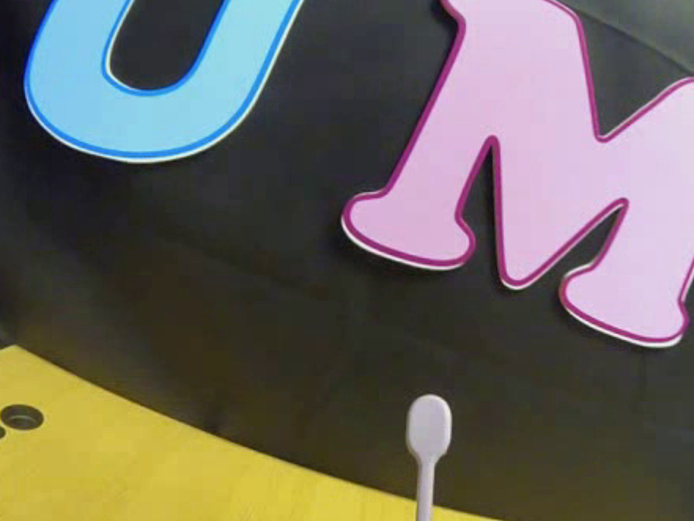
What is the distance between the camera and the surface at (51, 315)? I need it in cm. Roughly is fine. 54 centimeters.
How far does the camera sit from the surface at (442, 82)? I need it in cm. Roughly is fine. 40 centimeters.
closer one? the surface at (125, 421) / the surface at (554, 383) The surface at (554, 383).
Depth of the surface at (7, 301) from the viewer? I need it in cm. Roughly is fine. 55 centimeters.
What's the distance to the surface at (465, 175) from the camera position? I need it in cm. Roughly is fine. 42 centimeters.
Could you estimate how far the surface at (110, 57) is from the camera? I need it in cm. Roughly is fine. 43 centimeters.
